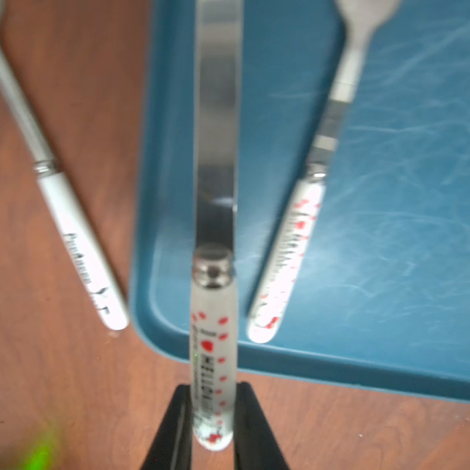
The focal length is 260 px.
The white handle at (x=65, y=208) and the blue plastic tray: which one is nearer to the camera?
The white handle
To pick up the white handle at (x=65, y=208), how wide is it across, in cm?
1.4 cm
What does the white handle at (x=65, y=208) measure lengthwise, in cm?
7.7 cm
